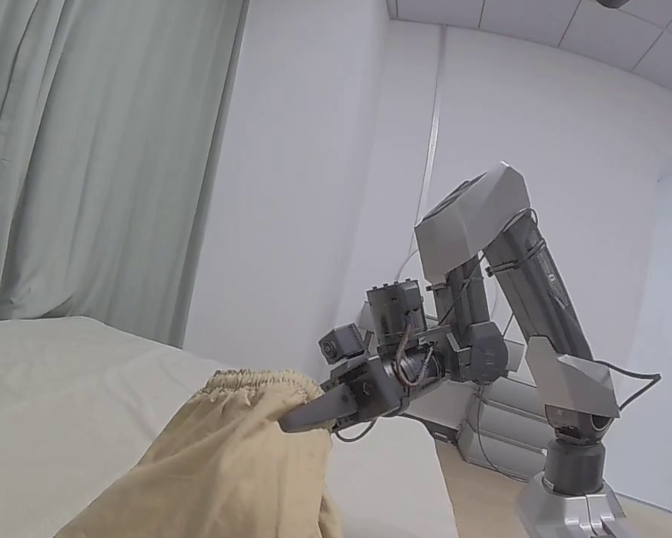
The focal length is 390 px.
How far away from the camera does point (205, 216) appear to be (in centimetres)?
224.6

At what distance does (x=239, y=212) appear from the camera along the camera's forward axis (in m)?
2.251

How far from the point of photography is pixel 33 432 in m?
0.429

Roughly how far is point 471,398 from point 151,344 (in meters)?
2.170

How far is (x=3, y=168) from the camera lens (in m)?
0.965

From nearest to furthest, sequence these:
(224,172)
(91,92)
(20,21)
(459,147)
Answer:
(20,21)
(91,92)
(224,172)
(459,147)

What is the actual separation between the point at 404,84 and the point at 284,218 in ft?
5.007

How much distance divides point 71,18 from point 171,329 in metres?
1.652

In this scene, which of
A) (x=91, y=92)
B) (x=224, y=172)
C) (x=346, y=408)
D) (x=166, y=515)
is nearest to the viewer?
(x=166, y=515)

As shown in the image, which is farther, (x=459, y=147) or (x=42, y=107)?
(x=459, y=147)

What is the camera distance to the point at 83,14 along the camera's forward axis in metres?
1.184

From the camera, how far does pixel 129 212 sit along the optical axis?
1660 millimetres

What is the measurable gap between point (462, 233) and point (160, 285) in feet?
6.059

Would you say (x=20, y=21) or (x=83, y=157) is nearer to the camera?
(x=20, y=21)

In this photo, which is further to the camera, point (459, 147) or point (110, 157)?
point (459, 147)

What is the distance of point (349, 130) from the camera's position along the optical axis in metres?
2.289

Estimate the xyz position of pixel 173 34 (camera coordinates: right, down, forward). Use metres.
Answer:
(-0.686, -1.193, 1.736)

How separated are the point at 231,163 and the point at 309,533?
2.271 metres

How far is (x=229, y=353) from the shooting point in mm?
2169

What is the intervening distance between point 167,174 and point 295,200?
72.0 cm

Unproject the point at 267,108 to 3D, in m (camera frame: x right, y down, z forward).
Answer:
(-0.350, -0.951, 2.305)

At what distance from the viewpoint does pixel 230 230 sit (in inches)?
88.26

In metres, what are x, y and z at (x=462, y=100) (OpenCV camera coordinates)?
(0.956, -1.217, 2.938)
